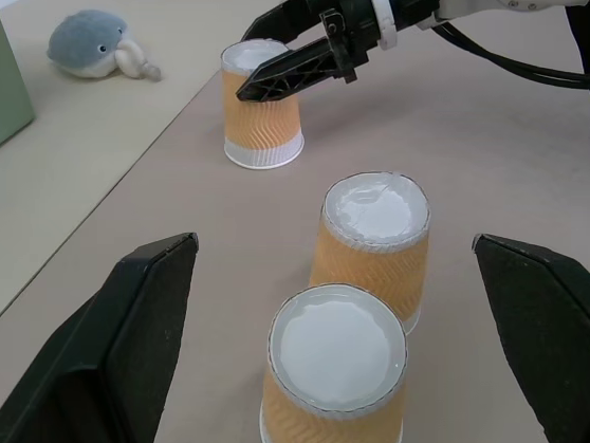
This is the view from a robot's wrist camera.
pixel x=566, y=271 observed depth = 7.2 centimeters.
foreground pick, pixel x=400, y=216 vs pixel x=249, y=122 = Pixel x=400, y=216.
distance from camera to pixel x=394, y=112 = 40.5 centimeters.
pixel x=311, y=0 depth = 28.2 centimeters.
